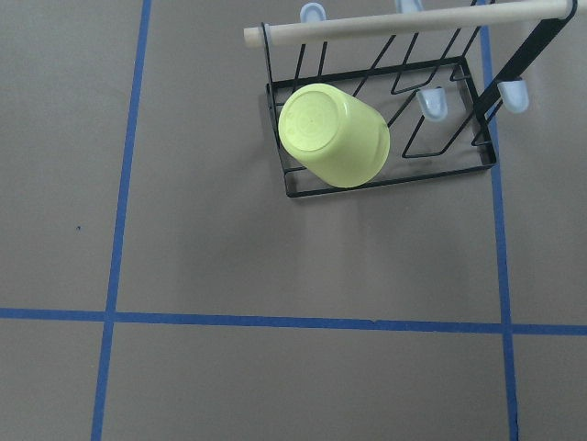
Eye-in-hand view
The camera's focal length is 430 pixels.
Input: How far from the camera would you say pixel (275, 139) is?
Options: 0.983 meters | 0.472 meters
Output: 0.472 meters
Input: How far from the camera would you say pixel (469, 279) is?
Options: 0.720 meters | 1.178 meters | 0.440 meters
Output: 0.440 meters
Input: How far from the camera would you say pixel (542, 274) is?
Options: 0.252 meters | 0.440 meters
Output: 0.440 meters
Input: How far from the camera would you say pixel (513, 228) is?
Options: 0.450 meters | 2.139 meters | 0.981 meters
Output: 0.450 meters
